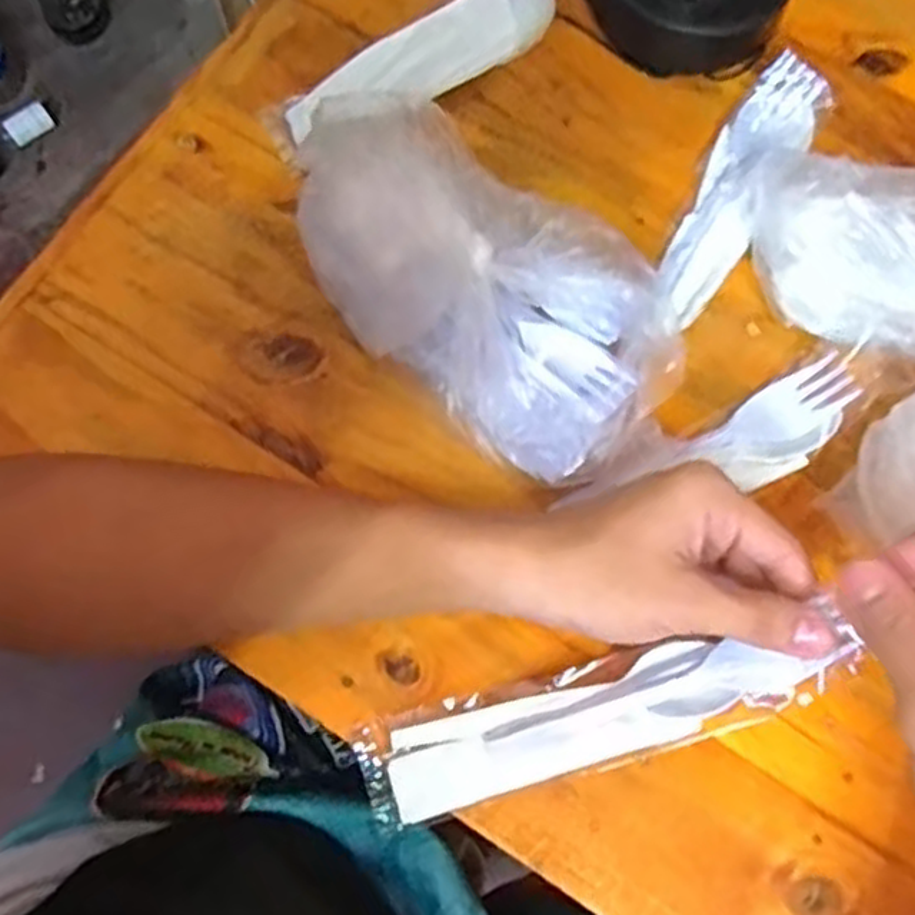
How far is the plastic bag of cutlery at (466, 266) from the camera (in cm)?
41.8
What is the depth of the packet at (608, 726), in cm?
38.9
